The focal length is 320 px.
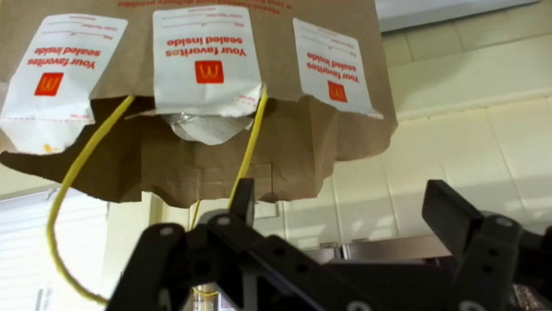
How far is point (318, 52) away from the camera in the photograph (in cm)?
21.0

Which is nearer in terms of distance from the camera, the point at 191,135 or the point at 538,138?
the point at 191,135

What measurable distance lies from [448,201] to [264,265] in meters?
0.094

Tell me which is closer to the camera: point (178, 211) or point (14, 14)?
point (14, 14)

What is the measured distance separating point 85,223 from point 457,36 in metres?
0.801

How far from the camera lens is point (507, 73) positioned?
46.5cm

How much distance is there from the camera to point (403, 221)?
459mm

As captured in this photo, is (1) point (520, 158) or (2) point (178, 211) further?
(2) point (178, 211)

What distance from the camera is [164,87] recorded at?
0.168 m

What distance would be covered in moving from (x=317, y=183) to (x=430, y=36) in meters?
0.335

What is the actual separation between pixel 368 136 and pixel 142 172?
281 millimetres

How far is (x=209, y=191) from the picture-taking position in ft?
1.399

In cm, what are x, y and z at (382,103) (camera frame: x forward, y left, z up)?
(22.1, -7.3, 3.7)

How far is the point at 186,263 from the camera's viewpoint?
11.0 cm

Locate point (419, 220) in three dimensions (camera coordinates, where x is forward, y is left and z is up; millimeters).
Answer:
(453, -201, -90)

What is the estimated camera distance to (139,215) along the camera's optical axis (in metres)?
0.575

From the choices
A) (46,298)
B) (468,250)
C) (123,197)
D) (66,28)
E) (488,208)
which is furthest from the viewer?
(46,298)

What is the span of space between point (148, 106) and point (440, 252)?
0.341 meters

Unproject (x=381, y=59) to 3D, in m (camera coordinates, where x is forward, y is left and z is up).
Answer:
(0.240, -0.078, 0.074)

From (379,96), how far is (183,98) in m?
0.134

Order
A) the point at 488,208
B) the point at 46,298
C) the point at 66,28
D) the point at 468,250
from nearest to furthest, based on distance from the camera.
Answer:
the point at 468,250
the point at 66,28
the point at 488,208
the point at 46,298

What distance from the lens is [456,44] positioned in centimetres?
50.5

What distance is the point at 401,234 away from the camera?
1.490 ft
